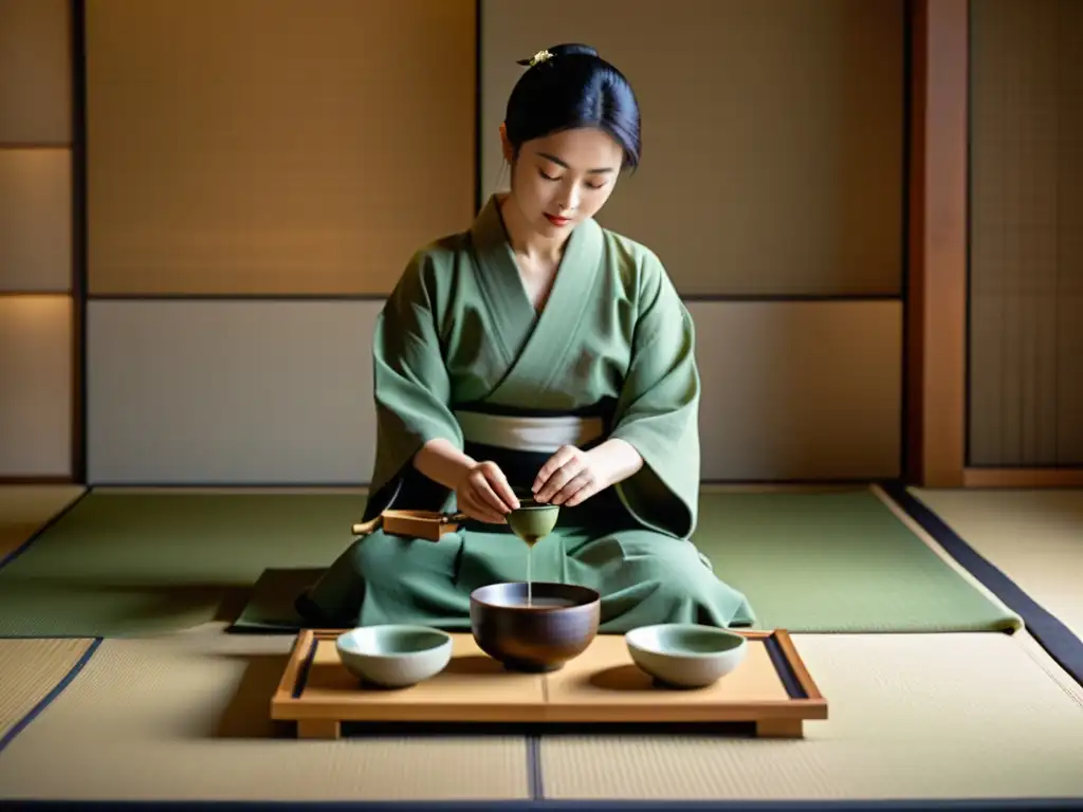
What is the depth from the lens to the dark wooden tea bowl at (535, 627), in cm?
254.5
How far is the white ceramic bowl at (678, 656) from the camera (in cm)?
252.0
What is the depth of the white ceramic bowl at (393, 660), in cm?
251.4
